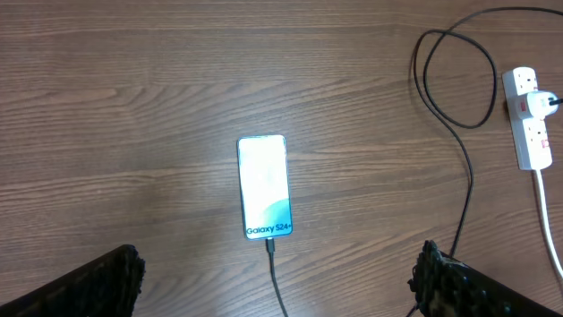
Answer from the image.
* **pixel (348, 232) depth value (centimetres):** 48.9
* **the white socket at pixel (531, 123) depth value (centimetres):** 56.7
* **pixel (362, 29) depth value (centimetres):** 52.4
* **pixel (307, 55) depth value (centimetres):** 49.5
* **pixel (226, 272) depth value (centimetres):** 43.8
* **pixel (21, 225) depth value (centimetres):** 38.2
